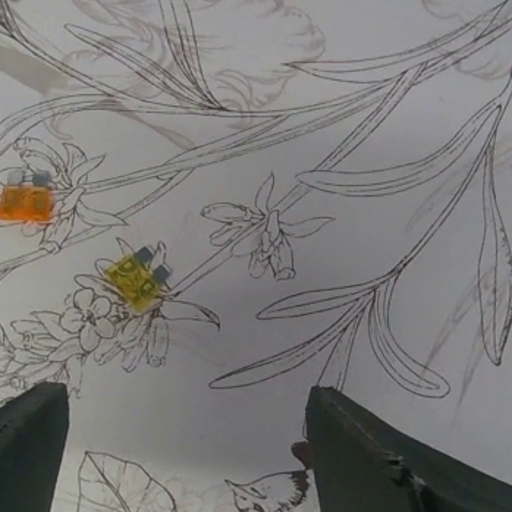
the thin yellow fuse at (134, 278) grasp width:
18 mm
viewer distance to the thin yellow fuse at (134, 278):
207 mm
